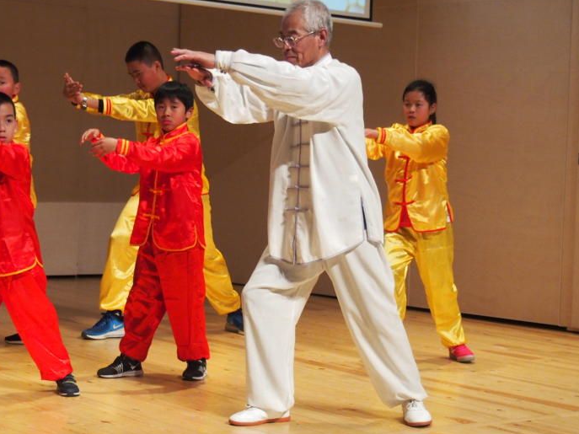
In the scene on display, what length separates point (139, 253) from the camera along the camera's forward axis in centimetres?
462

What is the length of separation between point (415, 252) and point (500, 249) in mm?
1824

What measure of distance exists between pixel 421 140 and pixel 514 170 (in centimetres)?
210

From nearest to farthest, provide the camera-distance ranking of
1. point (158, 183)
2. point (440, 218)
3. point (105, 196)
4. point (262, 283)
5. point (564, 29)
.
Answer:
point (262, 283) → point (158, 183) → point (440, 218) → point (564, 29) → point (105, 196)

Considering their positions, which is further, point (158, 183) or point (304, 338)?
point (304, 338)

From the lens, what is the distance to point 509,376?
201 inches

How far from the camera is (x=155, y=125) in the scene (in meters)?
5.55

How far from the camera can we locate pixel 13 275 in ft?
13.0

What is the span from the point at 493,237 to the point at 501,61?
107cm

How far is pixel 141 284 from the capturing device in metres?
4.54

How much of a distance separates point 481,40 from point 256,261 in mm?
2515

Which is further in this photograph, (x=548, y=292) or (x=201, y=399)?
(x=548, y=292)

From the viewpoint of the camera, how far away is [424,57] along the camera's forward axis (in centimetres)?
748

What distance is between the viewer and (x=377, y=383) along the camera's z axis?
12.9 feet

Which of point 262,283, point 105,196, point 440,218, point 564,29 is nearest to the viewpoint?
point 262,283

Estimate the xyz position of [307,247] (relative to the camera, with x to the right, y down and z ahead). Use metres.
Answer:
(0.06, 0.10, 3.77)

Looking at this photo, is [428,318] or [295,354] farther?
[428,318]

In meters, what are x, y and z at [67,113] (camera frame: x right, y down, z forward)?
(-1.68, -0.78, 8.65)

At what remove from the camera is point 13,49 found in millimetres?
8345

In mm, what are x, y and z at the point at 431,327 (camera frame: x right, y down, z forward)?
(821, 637, 6680)

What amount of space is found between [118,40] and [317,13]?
535 cm

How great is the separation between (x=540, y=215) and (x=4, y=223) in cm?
386

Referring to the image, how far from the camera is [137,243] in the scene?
4582 millimetres
